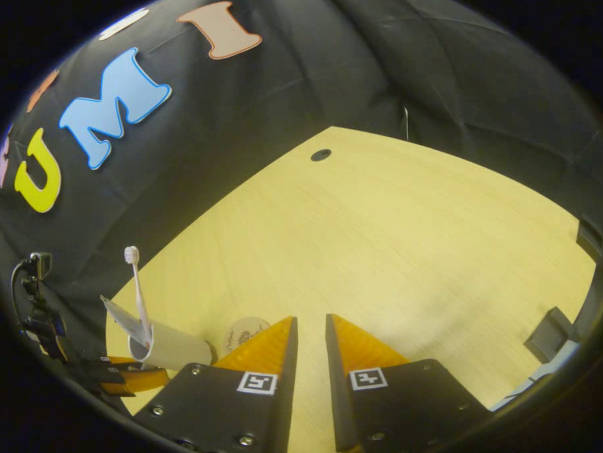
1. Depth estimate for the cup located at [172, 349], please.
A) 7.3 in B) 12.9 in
A
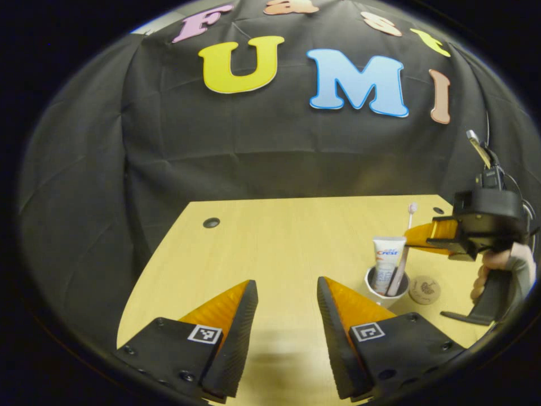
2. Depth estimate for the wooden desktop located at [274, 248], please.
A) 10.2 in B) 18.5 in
B
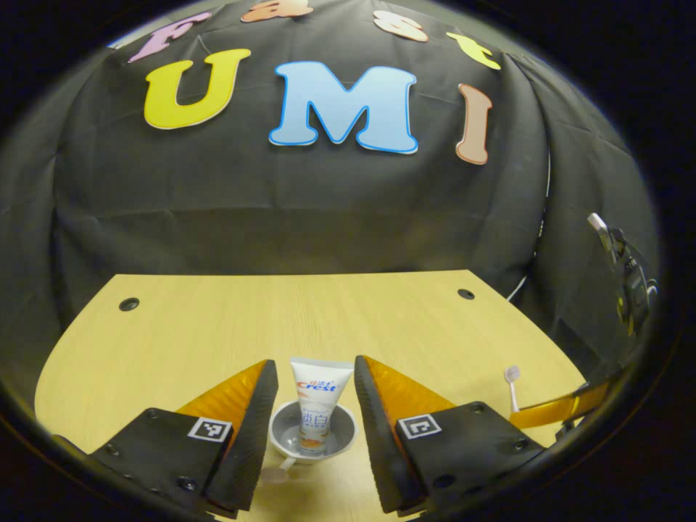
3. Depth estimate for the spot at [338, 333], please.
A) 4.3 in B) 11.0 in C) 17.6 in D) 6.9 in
C
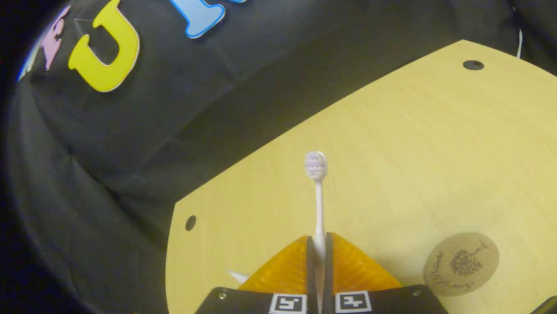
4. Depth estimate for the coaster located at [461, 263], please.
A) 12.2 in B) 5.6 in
B
